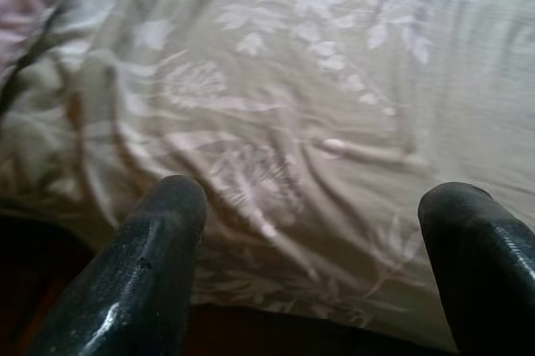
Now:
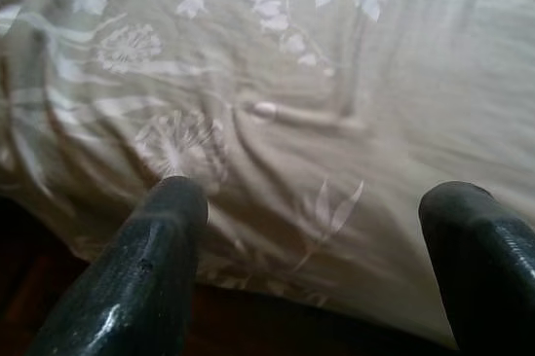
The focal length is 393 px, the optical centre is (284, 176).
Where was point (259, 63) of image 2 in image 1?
[323, 101]
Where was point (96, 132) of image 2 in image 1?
[170, 166]
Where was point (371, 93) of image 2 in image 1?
[430, 132]
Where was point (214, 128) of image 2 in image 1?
[287, 163]
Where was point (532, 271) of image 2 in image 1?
on the gripper
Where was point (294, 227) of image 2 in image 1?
[367, 256]
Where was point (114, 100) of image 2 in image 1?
[185, 134]
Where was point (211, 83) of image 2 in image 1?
[279, 119]
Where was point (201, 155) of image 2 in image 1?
[274, 188]
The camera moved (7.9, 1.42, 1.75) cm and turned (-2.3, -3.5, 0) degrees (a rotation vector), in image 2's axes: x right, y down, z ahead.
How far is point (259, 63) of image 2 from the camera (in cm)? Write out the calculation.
Match in image 1: (323, 101)
Lens distortion: small
Corrected for the turn = (323, 101) rotated by (2.3, 3.5, 0) degrees = (348, 84)
Disparity in x = 348 - 259 = 89 px
Pixels from centre = 348 - 284 = 64 px
Depth = (focal length * move right - pixels from centre * move ahead) / disparity = (393 * 7.9 - 64 * 1.75) / 89 = (3104.7 - 112) / 89 = 2992.7 / 89 = 33.6 cm
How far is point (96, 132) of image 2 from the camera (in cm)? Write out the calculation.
Match in image 1: (170, 166)
Lens distortion: small
Corrected for the turn = (170, 166) rotated by (2.3, 3.5, 0) degrees = (195, 150)
Disparity in x = 195 - 96 = 99 px
Pixels from centre = 195 - 284 = -89 px
Depth = (focal length * move right - pixels from centre * move ahead) / disparity = (393 * 7.9 - (-89) * 1.75) / 99 = (3104.7 - (-155.75)) / 99 = 3260.45 / 99 = 32.9 cm
